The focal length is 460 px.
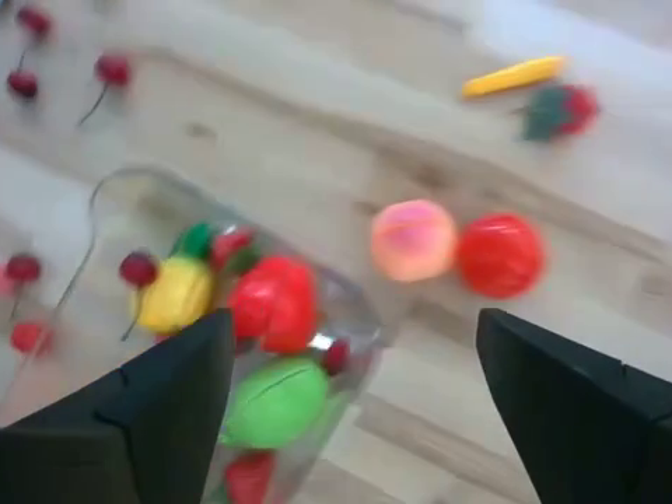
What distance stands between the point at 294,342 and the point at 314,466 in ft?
0.328

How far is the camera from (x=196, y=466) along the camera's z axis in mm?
80

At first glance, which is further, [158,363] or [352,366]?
[352,366]

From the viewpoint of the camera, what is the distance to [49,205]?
1.159 ft

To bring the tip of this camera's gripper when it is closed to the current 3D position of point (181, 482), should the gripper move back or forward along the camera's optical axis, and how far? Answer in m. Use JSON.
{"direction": "back", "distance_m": 0.037}

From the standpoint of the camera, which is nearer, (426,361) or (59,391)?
(426,361)

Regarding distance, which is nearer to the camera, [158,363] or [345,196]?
[158,363]

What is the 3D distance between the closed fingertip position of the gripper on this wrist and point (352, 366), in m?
0.218

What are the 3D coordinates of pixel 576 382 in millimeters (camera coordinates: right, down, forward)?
(40, 22, 76)

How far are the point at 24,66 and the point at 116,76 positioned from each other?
0.094 metres

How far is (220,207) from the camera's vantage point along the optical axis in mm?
338

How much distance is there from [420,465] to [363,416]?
4.9 cm

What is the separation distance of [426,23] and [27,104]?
0.321 metres

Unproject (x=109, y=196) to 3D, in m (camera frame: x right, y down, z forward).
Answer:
(-0.175, -0.043, 0.348)

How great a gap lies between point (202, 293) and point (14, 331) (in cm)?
15.7

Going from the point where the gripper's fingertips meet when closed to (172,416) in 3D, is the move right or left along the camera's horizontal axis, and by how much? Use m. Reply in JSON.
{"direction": "left", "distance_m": 0.032}

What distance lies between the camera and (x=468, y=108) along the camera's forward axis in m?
0.323

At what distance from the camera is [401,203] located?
0.296m

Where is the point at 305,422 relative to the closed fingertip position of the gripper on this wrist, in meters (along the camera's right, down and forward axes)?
(-0.026, 0.086, 0.171)

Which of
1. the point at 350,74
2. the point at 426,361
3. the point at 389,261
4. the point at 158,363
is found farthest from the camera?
the point at 350,74

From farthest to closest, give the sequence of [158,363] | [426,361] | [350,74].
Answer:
[350,74] → [426,361] → [158,363]

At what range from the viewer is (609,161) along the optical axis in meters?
0.311

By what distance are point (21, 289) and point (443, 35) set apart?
0.373 m

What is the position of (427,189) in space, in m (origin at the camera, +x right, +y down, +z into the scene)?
(0.064, -0.044, 0.322)

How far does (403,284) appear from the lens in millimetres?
319

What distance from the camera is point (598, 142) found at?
312 millimetres

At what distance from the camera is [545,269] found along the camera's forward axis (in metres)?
0.310
